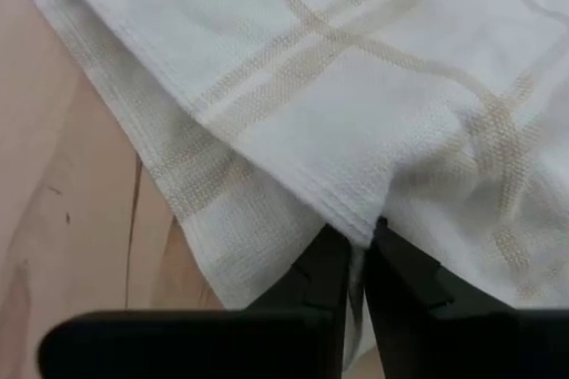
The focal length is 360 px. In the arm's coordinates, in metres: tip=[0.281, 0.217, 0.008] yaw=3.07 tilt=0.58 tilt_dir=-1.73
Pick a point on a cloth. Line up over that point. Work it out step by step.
Cloth: at (451, 106)
Spot straight below the gripper: (349, 241)
Offset right in the image: about 0.030 m
Offset up in the image: about 0.040 m
Image right, in the arm's axes = (cos(yaw), sin(yaw)) = (cos(3.07), sin(3.07)) = (-0.997, 0.072)
Image up, in the arm's axes = (-sin(yaw), cos(yaw)) = (-0.072, -0.997)
Move = offset right * image right + offset up * image up = 0.030 * (-0.997, 0.072) + 0.040 * (-0.072, -0.997) = (-0.033, -0.038) m
Goal = tip + move = (0.281, 0.217) + (-0.033, -0.038) = (0.248, 0.179) m
Length of the move = sqrt((-0.033)^2 + (-0.038)^2) = 0.050 m
Lined up before moving (within 0.02 m)? 0.050 >= 0.02, so no
